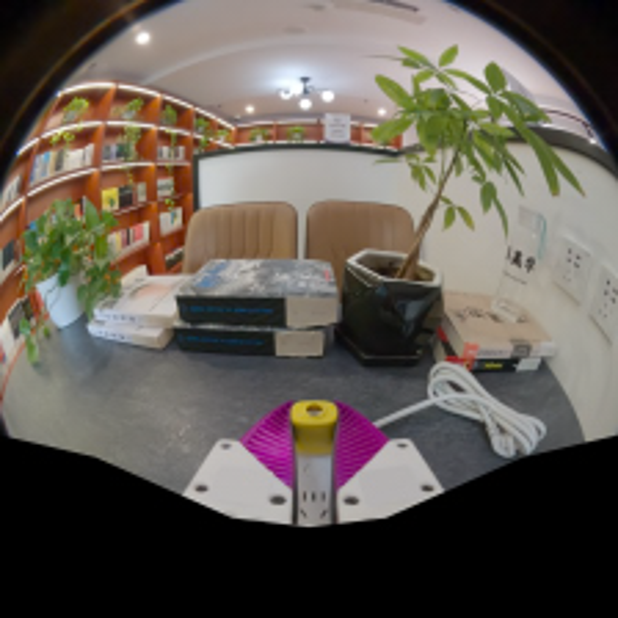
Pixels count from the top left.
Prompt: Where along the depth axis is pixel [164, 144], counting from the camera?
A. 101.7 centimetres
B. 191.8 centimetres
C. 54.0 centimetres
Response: B. 191.8 centimetres

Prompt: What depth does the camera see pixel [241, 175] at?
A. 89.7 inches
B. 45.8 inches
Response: B. 45.8 inches

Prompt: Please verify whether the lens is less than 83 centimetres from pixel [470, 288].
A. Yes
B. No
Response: A. Yes

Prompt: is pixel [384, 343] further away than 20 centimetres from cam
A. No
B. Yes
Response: B. Yes

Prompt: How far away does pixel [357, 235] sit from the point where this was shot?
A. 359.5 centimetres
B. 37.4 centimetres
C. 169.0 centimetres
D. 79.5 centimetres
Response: D. 79.5 centimetres

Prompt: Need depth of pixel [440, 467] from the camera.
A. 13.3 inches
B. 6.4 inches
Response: B. 6.4 inches

